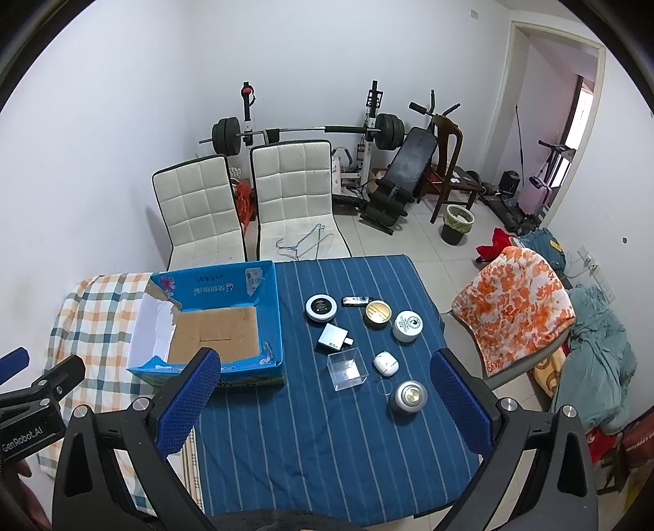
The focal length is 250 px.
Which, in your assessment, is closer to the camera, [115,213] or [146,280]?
[146,280]

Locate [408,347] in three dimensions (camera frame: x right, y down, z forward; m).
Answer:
(0.198, 0.167, 0.561)

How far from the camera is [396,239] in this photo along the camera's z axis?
192.2cm

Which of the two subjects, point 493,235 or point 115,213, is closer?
point 115,213

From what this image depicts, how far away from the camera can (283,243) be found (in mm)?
1205

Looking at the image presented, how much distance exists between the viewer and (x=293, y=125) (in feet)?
6.26

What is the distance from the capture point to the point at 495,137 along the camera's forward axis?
205.2cm

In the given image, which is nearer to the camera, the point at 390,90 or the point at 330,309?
the point at 330,309

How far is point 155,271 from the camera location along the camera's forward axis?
123.3cm

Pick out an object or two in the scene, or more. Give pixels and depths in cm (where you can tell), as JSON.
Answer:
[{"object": "box", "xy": [270, 323], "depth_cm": 51.7}, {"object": "clear case", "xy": [348, 368]}, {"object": "silver tin", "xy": [411, 396], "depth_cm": 43.7}]

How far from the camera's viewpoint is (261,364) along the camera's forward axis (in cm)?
46.3

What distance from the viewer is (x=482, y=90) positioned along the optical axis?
1654 mm

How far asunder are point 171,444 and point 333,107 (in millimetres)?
2345

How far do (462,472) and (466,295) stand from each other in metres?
0.69

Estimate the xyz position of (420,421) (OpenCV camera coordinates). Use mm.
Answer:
(203, 307, 445)

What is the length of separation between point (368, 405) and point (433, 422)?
0.15 m

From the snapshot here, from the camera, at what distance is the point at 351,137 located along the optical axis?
6.628ft

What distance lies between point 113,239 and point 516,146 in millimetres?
3861
